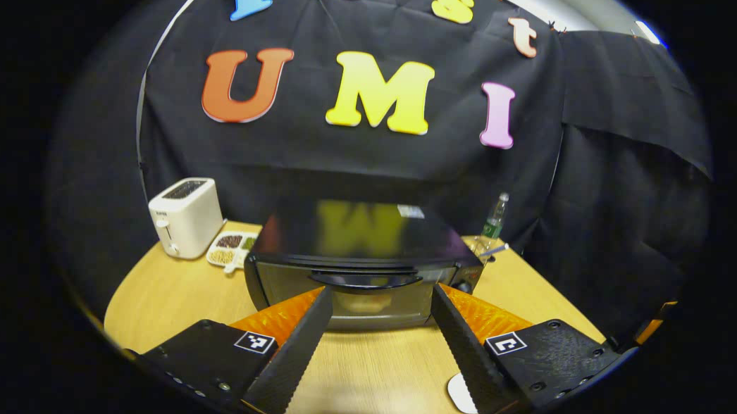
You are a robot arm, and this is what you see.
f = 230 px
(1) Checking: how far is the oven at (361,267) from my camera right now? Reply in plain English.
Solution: From the viewpoint of this photo, the oven at (361,267) is 250 millimetres away.
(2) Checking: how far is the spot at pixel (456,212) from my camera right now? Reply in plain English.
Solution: From the viewpoint of this photo, the spot at pixel (456,212) is 811 millimetres away.
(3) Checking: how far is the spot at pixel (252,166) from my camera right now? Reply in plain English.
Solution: From the viewpoint of this photo, the spot at pixel (252,166) is 610 millimetres away.
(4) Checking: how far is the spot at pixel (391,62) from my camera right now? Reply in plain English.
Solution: From the viewpoint of this photo, the spot at pixel (391,62) is 571 millimetres away.
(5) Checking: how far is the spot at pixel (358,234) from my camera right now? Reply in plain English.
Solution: From the viewpoint of this photo, the spot at pixel (358,234) is 316 millimetres away.
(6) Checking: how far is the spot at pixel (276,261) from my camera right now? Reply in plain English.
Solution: From the viewpoint of this photo, the spot at pixel (276,261) is 238 millimetres away.
